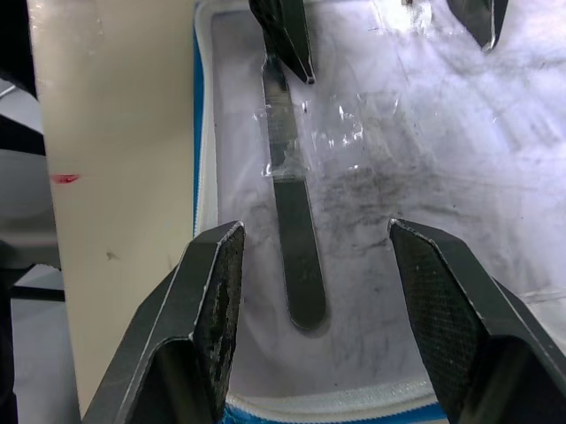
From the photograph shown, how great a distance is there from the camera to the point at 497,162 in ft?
0.36

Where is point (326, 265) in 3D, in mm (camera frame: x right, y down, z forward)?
(13, 16, 100)

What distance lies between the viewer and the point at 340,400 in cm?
8.5

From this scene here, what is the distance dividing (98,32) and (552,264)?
0.19 meters

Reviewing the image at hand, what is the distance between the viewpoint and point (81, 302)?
103 millimetres

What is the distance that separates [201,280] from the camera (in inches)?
2.57

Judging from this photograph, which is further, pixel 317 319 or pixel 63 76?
pixel 63 76

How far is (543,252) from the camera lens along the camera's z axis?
0.10 metres

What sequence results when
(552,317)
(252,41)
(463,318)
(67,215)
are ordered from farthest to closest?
(252,41), (67,215), (552,317), (463,318)

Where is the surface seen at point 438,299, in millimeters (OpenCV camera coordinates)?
(31, 18, 69)

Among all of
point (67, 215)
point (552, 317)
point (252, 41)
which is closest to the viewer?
point (552, 317)

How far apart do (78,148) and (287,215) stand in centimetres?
8.3

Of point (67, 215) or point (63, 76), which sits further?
point (63, 76)

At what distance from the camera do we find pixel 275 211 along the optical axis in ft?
0.35

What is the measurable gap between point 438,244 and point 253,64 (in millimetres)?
99

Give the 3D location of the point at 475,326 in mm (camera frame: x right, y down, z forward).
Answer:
(32, 20, 58)

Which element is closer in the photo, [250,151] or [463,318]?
[463,318]

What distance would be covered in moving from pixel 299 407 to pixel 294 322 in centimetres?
2.0

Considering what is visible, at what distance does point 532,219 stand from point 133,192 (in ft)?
0.42

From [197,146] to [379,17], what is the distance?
95 mm

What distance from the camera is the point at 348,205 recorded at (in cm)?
10.8

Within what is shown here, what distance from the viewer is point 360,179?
11.1cm

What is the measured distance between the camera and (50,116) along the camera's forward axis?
0.13 m
